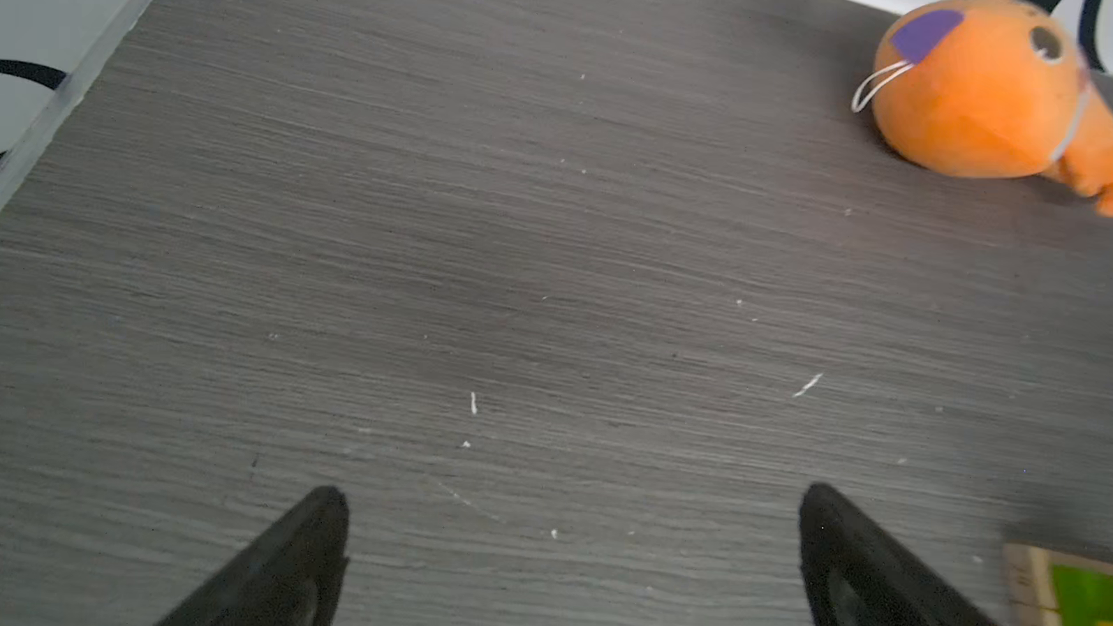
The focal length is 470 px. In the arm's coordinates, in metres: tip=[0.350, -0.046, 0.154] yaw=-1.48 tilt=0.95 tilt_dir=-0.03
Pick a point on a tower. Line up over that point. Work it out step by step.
Tower: at (1107, 609)
Going straight down, the gripper lands at: (509, 513)
Error right in the picture: about 0.270 m
Error up in the picture: about -0.041 m
Picture right, in the arm's axes = (cos(yaw), sin(yaw)) = (cos(-1.48), sin(-1.48)) = (0.091, -0.996)
Picture up, in the arm's axes = (-sin(yaw), cos(yaw)) = (0.996, 0.091)
Move = error right * picture right + error up * picture up = 0.270 * (0.091, -0.996) + (-0.041) * (0.996, 0.091) = (-0.016, -0.273) m
Target = tip + move = (0.350, -0.046) + (-0.016, -0.273) = (0.334, -0.319) m
Distance to move = sqrt((-0.016)^2 + (-0.273)^2) = 0.273 m
Lined up before the move (within 0.02 m)? 0.273 >= 0.02, so no
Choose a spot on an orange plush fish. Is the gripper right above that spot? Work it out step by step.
Orange plush fish: at (990, 94)
Going straight down, the gripper lands at: (509, 513)
Error right in the picture: about 0.269 m
Error up in the picture: about 0.202 m
Picture right, in the arm's axes = (cos(yaw), sin(yaw)) = (cos(-1.48), sin(-1.48)) = (0.091, -0.996)
Picture up, in the arm's axes = (-sin(yaw), cos(yaw)) = (0.996, 0.091)
Move = error right * picture right + error up * picture up = 0.269 * (0.091, -0.996) + 0.202 * (0.996, 0.091) = (0.226, -0.250) m
Target = tip + move = (0.350, -0.046) + (0.226, -0.250) = (0.576, -0.296) m
Distance to move = sqrt(0.226^2 + (-0.250)^2) = 0.337 m
Lined up (within 0.02 m)? 0.337 >= 0.02, so no
